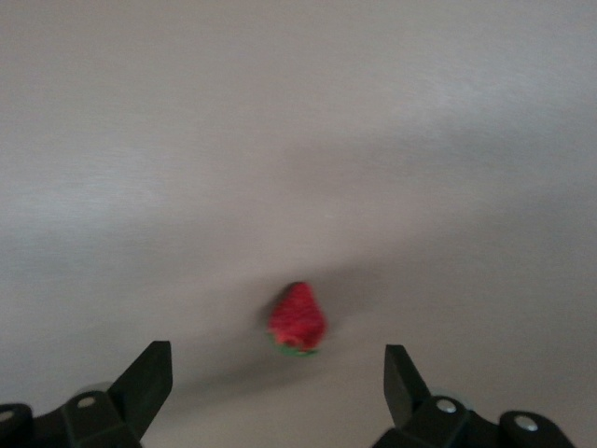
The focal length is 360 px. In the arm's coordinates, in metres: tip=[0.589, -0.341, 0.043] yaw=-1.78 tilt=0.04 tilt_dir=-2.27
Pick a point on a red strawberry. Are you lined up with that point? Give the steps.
Red strawberry: pixel (297, 326)
Spot straight below the gripper: (279, 341)
Gap right in the picture ≈ 0.010 m
Gap up in the picture ≈ 0.008 m
Picture right, in the arm's axes = (cos(yaw), sin(yaw)) = (cos(-1.78), sin(-1.78)) = (-0.208, -0.978)
Picture up, in the arm's axes = (-sin(yaw), cos(yaw)) = (0.978, -0.208)
Move = gap right × picture right + gap up × picture up = 0.010 × (-0.208, -0.978) + 0.008 × (0.978, -0.208) = (0.006, -0.011) m
Target = tip + move = (0.589, -0.341) + (0.006, -0.011) = (0.595, -0.352) m
Distance to move = √(0.006² + (-0.011)²) = 0.013 m
Lined up (within 0.02 m)? 0.013 < 0.02, so yes
